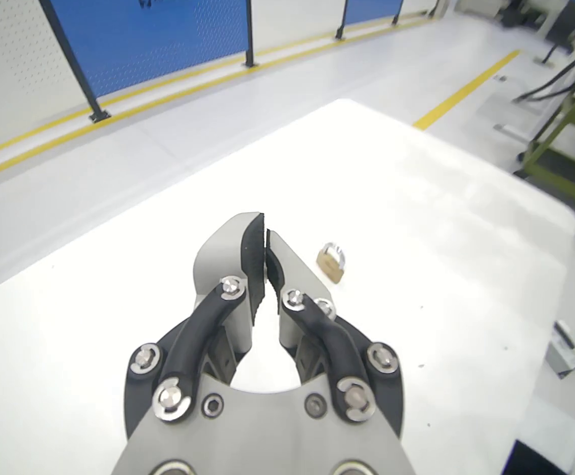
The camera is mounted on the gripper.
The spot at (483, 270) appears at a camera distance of 0.379 m.
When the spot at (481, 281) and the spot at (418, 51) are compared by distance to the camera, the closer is the spot at (481, 281).
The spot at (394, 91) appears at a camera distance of 2.146 m.
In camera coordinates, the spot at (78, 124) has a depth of 1.529 m.
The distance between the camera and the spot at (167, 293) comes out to 0.325 m.
